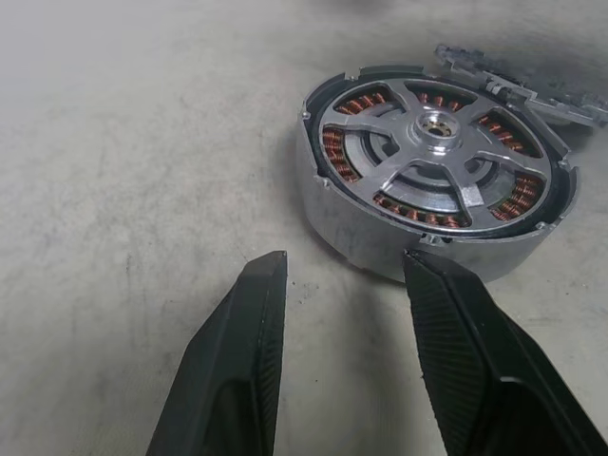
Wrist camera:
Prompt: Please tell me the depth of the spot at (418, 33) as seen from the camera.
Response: 214 millimetres

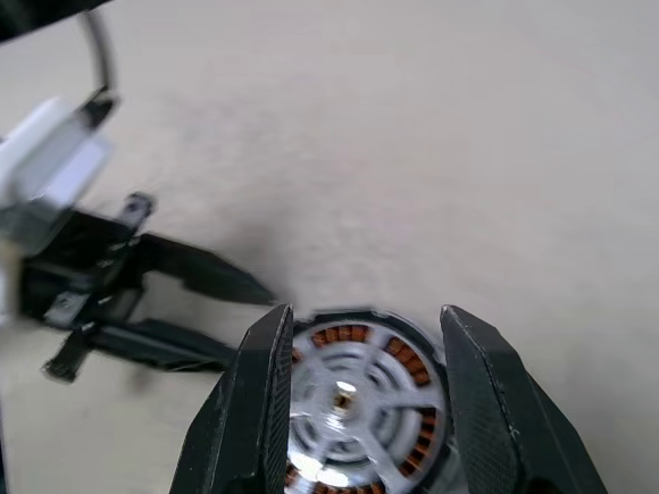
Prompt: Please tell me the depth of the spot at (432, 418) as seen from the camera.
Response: 159 millimetres

